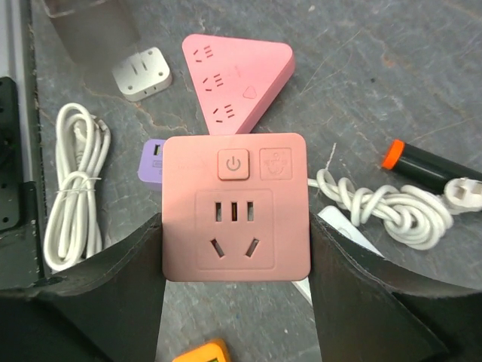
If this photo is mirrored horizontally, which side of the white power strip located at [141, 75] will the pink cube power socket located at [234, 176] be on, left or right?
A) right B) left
B
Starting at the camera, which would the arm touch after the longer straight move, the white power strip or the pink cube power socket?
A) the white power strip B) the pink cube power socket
A
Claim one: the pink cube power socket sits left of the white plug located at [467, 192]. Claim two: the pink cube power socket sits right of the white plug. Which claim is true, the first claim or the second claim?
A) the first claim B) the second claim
A
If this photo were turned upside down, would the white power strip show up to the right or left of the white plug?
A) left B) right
B
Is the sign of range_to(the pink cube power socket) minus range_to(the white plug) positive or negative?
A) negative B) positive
A
